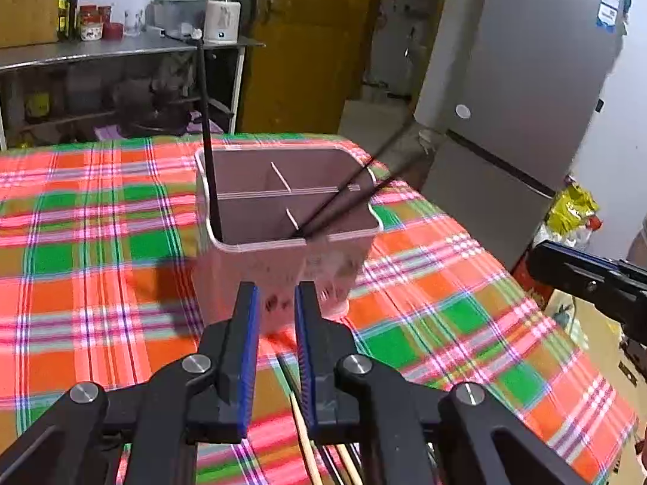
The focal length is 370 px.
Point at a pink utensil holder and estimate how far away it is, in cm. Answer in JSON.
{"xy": [263, 220], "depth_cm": 30.7}
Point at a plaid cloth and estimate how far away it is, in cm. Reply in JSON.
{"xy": [51, 274], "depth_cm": 31.4}
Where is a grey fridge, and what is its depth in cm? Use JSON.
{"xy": [545, 48], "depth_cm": 87.8}
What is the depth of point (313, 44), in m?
1.854
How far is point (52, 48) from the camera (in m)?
1.117
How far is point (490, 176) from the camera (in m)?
1.140
